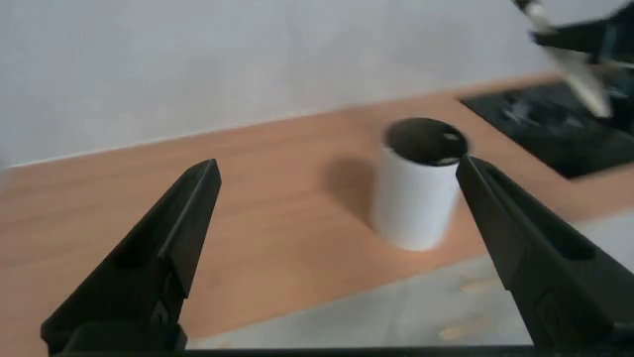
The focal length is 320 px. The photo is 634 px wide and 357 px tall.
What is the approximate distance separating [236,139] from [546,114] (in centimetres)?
88.5

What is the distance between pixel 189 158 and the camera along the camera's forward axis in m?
0.82

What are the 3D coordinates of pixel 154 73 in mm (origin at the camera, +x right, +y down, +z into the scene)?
(-400, -271, 801)

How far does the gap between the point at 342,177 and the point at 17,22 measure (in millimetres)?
749

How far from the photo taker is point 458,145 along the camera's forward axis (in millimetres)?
514

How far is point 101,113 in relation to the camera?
0.82 meters

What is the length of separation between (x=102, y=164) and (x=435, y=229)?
2.659 ft

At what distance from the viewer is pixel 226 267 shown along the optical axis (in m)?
0.58

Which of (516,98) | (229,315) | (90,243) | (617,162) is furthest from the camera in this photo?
(516,98)

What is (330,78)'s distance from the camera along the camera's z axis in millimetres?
963

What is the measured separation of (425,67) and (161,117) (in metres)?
0.82

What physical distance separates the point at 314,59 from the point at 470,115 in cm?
48.6

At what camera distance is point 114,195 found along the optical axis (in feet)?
2.41

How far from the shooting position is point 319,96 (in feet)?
3.25

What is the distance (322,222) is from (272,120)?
0.44 metres

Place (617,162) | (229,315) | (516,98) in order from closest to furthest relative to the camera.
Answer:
1. (229,315)
2. (617,162)
3. (516,98)

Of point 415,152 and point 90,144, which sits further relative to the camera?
point 90,144

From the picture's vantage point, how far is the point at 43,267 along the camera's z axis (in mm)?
596

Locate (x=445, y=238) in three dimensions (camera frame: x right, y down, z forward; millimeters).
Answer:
(250, 107, 618)

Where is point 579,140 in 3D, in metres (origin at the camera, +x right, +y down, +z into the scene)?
(0.702, -0.113, 0.845)

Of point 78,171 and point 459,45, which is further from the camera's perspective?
point 459,45

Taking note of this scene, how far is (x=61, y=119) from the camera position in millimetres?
803

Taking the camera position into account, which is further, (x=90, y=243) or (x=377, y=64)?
(x=377, y=64)
